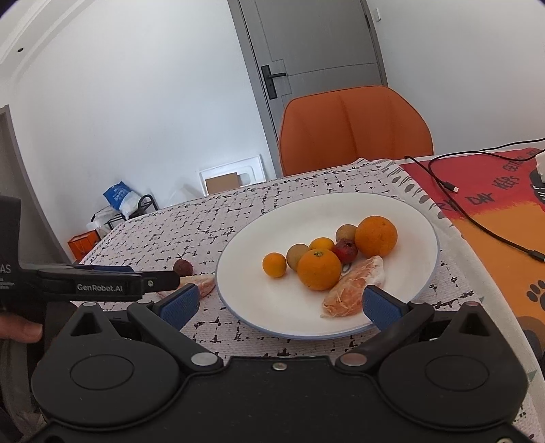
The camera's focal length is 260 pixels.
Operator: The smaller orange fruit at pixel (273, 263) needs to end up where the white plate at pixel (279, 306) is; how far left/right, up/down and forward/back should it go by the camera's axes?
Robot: Right 6 mm, down 35 mm, back 29 mm.
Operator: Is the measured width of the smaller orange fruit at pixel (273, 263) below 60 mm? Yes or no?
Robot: Yes.
